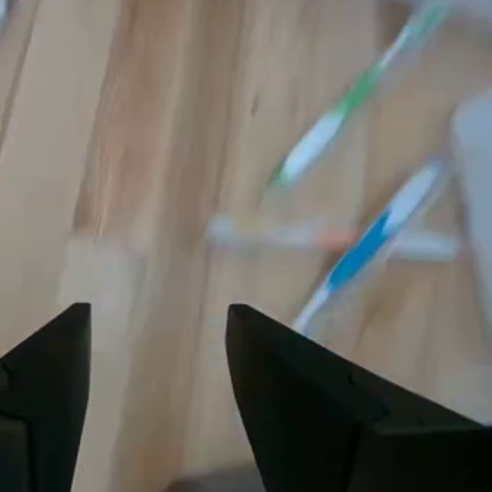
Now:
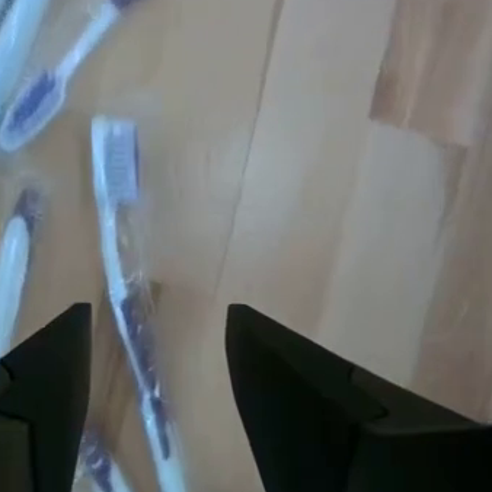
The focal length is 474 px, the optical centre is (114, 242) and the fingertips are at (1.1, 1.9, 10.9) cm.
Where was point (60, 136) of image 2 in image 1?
out of view
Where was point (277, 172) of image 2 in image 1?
out of view
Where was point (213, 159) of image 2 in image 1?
out of view
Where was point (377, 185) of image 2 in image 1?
[78, 284]
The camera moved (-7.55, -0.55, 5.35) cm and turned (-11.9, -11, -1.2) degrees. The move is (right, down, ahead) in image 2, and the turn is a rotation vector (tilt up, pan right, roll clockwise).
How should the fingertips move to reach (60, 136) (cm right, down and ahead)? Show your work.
Match in image 1: out of view, so can't triangulate
Estimated depth ≈ 17.4 cm
Right of the camera = (x − centre x) × depth ÷ focal length = (60 − 114) × 17.4 ÷ 474 = -2.0 cm
Down from the camera = (y − centre y) × depth ÷ focal length = (136 − 242) × 17.4 ÷ 474 = -3.9 cm
From the fingertips = (right, down, depth) − fingertips = (-2.0, -3.9, 17.4) − (1.1, 1.9, 10.9) = (-3.1, -5.8, 6.5) cm
Would closing now pinch that exact spot? no
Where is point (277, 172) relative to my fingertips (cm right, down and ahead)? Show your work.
Match in image 1: out of view, so can't triangulate
Estimated depth ≈ 18.1 cm
Right of the camera = (x − centre x) × depth ÷ focal length = (277 − 114) × 18.1 ÷ 474 = 6.2 cm
Down from the camera = (y − centre y) × depth ÷ focal length = (172 − 242) × 18.1 ÷ 474 = -2.7 cm
From the fingertips = (right, down, depth) − fingertips = (6.2, -2.7, 18.1) − (1.1, 1.9, 10.9) = (5.1, -4.6, 7.2) cm
Would closing now pinch that exact spot? no
